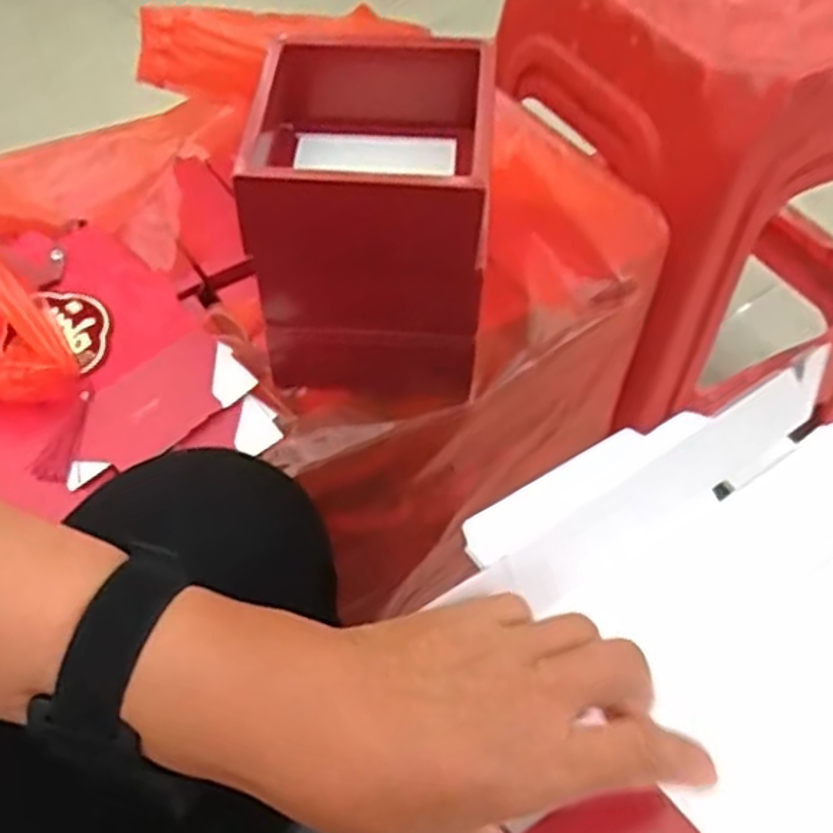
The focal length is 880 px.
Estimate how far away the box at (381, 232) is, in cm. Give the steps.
Opposite edges: (370, 38), (370, 397)
Real size ≈ 21.7 cm
Size in the image = 397 - 38 = 359 px
Depth = focal length · real size / size in the image = 880 · 21.7 / 359 = 53.2 cm
